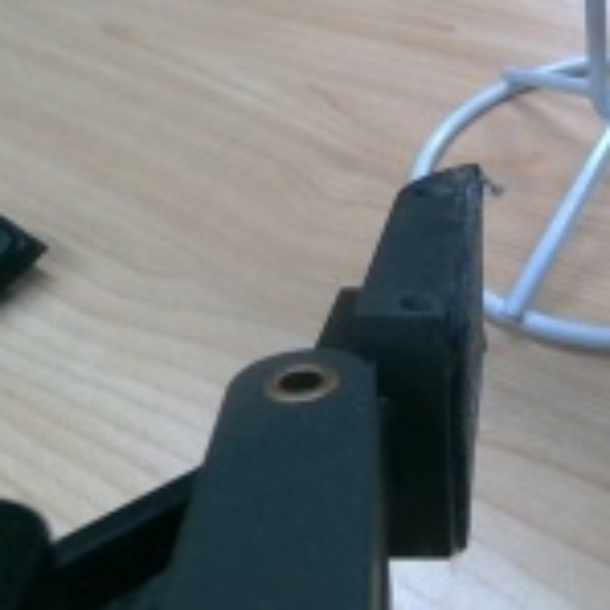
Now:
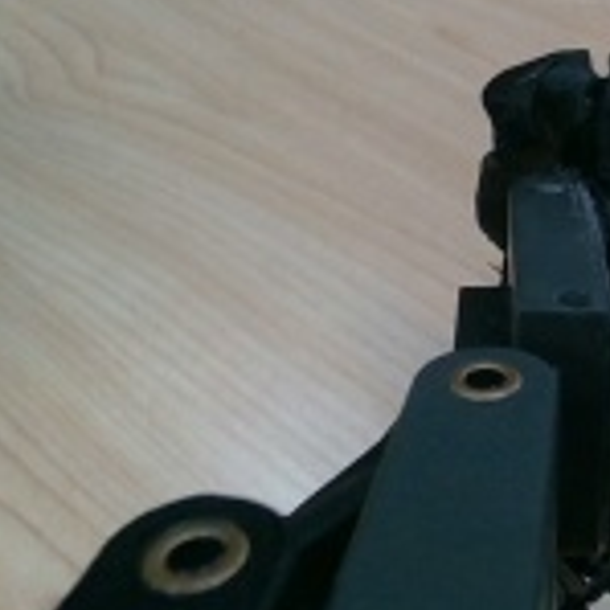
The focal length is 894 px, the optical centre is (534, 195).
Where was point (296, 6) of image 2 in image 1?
out of view
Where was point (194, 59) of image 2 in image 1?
out of view
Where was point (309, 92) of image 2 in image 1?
out of view
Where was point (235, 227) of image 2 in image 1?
out of view
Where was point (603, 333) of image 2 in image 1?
on the gripper
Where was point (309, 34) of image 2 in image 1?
out of view
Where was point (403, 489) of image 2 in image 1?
on the gripper
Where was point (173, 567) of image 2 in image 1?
on the gripper
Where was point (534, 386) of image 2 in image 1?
on the gripper
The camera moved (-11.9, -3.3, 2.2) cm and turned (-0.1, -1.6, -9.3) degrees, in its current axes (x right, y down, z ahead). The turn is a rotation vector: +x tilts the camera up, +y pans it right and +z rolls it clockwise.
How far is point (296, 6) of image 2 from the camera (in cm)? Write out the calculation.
Match in image 1: out of view, so can't triangulate
Estimated depth: about 37.1 cm
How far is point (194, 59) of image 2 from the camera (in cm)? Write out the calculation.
Match in image 1: out of view, so can't triangulate
Estimated depth: about 33.6 cm
